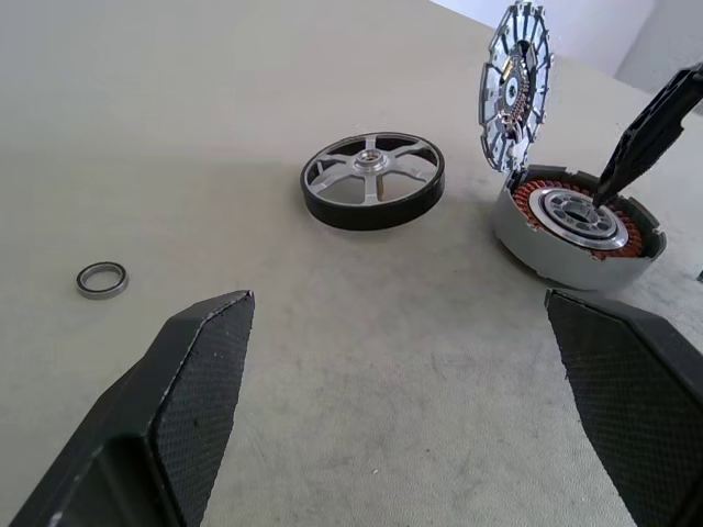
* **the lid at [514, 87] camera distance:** 7 in.
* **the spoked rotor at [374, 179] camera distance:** 8 in.
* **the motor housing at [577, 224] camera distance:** 8 in.
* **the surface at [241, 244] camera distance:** 7 in.
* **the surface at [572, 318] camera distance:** 4 in.
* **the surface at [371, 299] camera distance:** 7 in.
